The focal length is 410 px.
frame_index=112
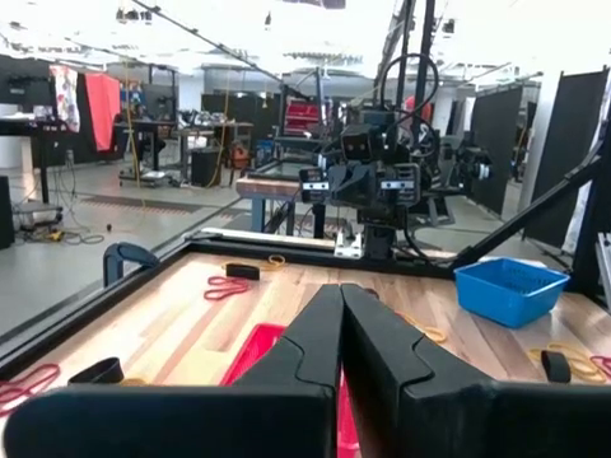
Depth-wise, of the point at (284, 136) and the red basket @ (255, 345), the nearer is the red basket @ (255, 345).
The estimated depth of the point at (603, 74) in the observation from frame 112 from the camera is 3.4 m.
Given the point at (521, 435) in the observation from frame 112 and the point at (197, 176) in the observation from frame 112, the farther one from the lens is the point at (197, 176) in the observation from frame 112.
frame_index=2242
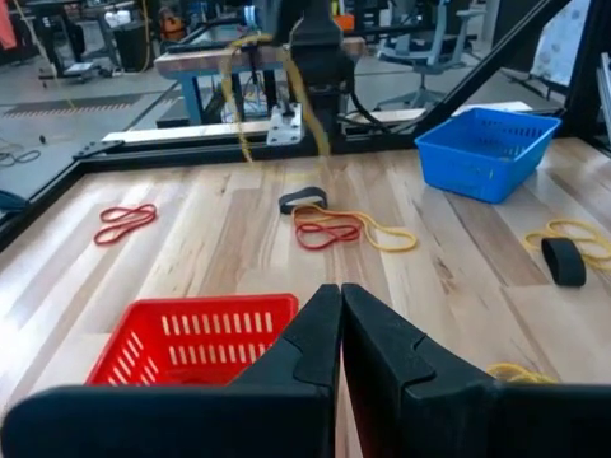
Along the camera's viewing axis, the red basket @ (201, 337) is 0.3 m out.
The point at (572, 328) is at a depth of 0.3 m.
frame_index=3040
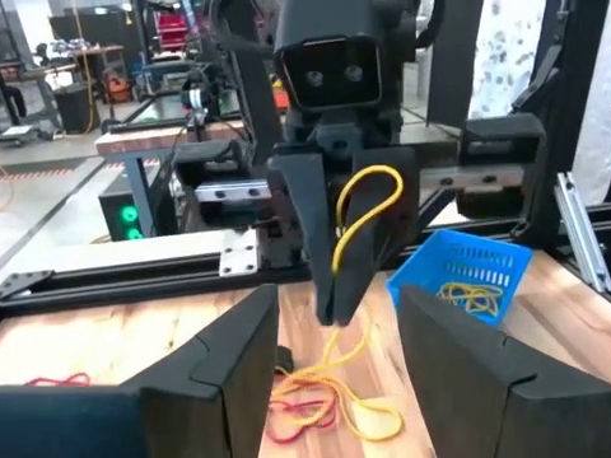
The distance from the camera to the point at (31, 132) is 4.9 m.
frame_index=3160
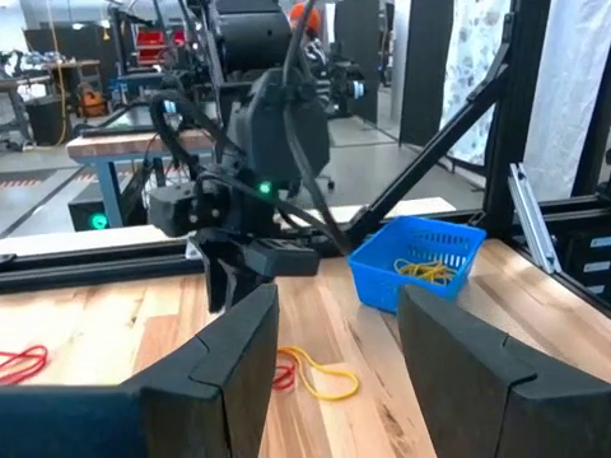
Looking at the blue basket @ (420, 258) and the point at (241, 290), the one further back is the blue basket @ (420, 258).
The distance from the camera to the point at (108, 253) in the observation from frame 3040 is 0.6 m.
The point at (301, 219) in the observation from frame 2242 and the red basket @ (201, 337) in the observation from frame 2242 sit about 0.2 m from each other.
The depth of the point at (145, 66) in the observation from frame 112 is 4.8 m.
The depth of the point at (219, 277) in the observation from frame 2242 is 0.4 m.
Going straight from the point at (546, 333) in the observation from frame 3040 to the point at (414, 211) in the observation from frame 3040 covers 0.3 m.
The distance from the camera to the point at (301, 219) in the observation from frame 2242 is 0.5 m.
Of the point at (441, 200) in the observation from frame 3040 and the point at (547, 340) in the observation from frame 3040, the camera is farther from the point at (441, 200) in the observation from frame 3040.
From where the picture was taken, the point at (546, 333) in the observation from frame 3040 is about 0.4 m away.
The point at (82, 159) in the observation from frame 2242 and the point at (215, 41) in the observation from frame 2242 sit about 1.3 m from each other.
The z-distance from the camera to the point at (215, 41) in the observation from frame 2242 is 1.7 m.
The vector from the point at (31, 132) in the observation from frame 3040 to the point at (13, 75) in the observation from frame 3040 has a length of 0.7 m.
